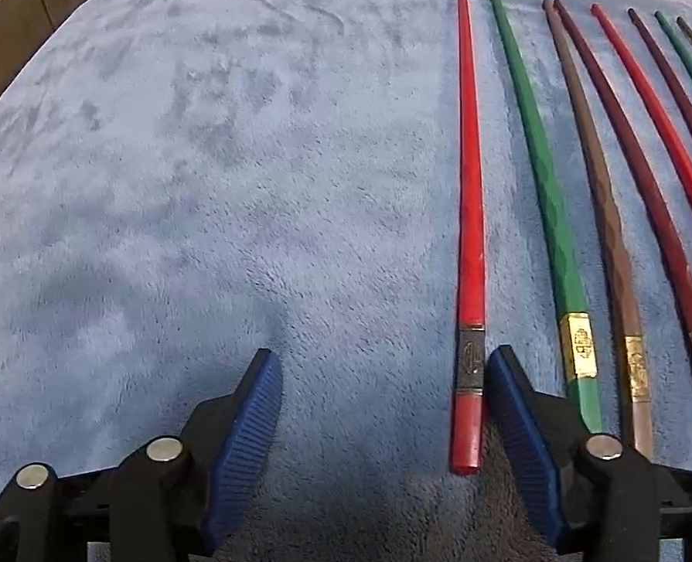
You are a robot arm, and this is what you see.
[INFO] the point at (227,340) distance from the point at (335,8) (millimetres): 177
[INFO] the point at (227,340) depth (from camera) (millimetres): 131
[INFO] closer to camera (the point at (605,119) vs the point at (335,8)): point at (605,119)
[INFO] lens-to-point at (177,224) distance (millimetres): 152
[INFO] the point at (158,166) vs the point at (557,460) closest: point at (557,460)
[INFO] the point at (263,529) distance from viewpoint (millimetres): 106
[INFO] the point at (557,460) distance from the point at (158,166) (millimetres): 159
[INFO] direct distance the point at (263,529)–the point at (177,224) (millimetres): 99
